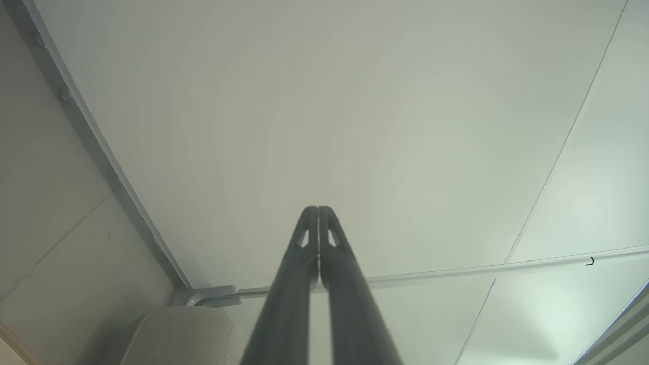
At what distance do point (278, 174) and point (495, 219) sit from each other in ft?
2.242

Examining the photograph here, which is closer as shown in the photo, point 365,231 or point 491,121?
point 491,121

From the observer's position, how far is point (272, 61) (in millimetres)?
526

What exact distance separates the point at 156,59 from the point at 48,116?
0.947 ft

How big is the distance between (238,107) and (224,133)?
74 mm

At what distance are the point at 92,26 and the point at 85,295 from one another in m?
0.586

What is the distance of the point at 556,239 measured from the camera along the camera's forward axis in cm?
85.4

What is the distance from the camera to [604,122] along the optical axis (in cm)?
62.4

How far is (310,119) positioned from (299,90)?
69 mm

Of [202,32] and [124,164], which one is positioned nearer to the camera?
[202,32]

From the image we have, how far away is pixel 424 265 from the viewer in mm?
901

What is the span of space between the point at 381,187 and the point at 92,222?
758 millimetres

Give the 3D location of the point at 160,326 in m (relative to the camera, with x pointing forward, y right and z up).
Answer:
(0.567, -0.388, -0.342)

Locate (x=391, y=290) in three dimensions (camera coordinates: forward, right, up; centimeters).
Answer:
(96.7, 26.4, -42.0)

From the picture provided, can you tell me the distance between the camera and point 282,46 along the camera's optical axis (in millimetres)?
513

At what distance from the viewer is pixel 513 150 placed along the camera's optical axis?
659 mm

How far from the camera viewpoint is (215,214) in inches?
28.59

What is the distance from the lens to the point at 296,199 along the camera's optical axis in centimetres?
71.9

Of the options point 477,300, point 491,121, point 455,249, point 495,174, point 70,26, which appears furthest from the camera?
point 477,300

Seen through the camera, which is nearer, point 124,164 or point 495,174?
point 124,164

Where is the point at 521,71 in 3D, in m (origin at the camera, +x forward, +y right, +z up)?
(0.557, 0.435, 0.246)

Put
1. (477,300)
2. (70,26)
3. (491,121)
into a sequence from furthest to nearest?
(477,300) → (491,121) → (70,26)

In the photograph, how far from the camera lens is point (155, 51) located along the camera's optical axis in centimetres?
49.9
